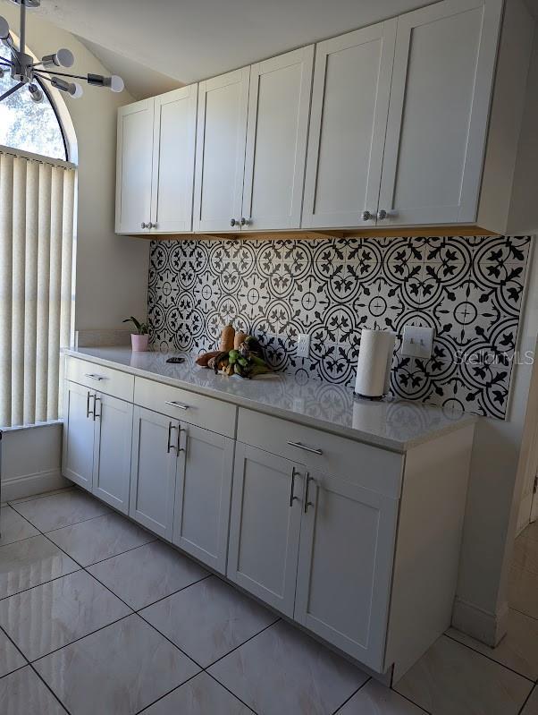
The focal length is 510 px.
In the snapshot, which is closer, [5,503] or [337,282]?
[337,282]

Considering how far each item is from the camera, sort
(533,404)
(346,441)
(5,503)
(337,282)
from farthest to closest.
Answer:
(5,503)
(337,282)
(533,404)
(346,441)

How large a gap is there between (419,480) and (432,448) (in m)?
0.13

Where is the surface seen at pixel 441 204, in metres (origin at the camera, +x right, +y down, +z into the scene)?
(0.60, -0.54, 1.78)

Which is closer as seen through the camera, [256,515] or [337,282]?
[256,515]

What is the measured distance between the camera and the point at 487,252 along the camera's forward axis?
198cm

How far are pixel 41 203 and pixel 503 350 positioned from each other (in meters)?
2.53

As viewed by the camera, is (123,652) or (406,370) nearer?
(123,652)

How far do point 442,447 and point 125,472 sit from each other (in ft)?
5.31

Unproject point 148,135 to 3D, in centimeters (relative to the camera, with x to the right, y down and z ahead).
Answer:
(-69, -127, 292)

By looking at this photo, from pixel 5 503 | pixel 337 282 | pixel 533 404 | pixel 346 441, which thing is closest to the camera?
pixel 346 441

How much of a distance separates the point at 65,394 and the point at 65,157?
1.41m

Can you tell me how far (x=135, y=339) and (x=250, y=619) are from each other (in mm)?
1763

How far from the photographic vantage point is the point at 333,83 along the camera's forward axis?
2.06 meters

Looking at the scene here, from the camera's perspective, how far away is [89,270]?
3.16 meters

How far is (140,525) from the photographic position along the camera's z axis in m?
2.68

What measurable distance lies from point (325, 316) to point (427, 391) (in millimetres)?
617

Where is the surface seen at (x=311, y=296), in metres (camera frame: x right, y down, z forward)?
(0.21, -0.30, 2.54)

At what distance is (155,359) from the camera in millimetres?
2889

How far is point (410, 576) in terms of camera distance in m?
1.76

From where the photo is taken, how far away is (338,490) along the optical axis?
1.77 meters

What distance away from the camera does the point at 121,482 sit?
267 cm

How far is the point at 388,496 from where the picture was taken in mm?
1632
